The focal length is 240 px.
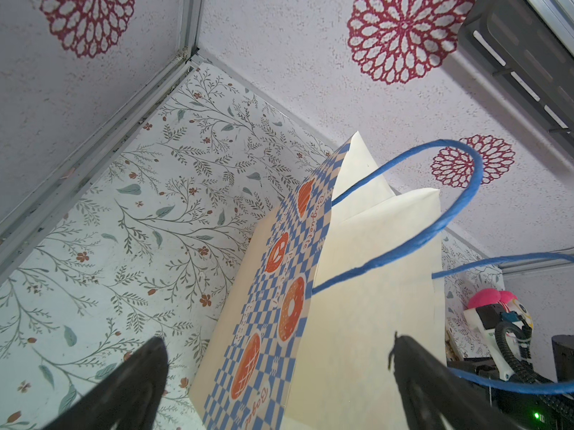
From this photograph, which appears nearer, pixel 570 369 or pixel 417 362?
pixel 417 362

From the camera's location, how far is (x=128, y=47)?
420mm

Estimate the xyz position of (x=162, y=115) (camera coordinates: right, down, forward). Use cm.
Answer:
(-24.2, -18.1, 46.6)

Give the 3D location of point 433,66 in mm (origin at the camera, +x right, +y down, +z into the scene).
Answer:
(297, -282, 492)

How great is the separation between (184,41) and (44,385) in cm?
63.8

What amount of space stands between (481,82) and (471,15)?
0.186 metres

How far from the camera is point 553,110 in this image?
39.3 cm

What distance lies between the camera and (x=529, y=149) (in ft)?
1.848

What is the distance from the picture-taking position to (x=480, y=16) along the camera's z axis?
332 millimetres

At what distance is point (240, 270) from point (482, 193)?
2.319 ft

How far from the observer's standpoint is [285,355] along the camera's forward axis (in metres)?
0.166

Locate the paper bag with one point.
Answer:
(362,297)

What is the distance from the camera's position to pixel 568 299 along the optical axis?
2.364 feet

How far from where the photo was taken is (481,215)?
752 mm

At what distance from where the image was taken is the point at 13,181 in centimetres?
33.2

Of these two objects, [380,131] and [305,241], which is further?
[380,131]

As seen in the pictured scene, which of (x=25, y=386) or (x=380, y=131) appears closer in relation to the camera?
(x=25, y=386)

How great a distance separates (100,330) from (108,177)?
0.215m
